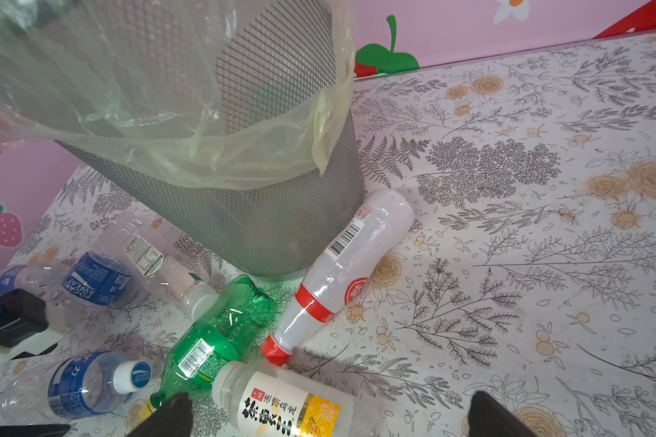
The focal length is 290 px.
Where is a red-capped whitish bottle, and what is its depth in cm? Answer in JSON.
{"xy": [338, 278], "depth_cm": 28.1}
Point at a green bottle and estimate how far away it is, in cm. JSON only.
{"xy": [219, 339], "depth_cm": 28.4}
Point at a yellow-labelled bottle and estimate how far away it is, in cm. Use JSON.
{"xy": [293, 418], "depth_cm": 22.4}
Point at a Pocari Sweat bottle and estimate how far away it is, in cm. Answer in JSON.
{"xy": [101, 278], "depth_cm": 38.5}
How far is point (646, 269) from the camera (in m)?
0.252
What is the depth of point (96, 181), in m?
0.604
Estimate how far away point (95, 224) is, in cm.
53.2
